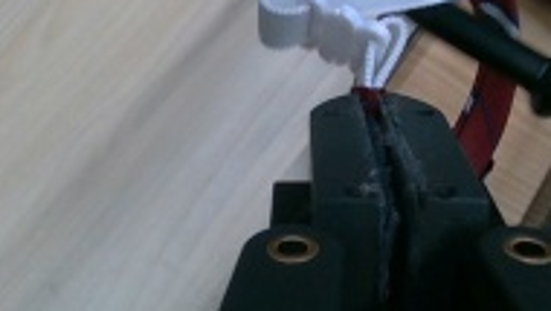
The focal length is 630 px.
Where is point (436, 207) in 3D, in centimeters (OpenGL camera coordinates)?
(2.0, -0.6, -7.7)

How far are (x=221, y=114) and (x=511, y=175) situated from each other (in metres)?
0.142

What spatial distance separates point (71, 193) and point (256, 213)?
8.9 centimetres

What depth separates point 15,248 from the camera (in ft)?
0.987

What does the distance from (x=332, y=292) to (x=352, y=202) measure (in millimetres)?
16

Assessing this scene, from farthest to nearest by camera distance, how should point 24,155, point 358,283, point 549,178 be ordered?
point 24,155 → point 549,178 → point 358,283

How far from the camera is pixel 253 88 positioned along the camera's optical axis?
0.319 meters

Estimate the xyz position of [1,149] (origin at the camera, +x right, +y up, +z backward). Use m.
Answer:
(-0.133, 0.003, -0.317)

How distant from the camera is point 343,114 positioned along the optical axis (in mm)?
103

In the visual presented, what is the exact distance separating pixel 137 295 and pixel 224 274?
39mm

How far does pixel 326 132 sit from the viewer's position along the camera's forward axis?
0.317ft

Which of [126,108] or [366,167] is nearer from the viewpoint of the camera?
[366,167]

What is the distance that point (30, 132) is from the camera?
1.047 ft

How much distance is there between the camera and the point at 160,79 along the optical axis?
32.4cm

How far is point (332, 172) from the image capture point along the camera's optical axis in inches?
3.35

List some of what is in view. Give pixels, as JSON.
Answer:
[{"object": "black peg", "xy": [511, 56]}]

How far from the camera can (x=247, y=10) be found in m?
0.334

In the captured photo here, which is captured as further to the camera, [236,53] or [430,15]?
[236,53]
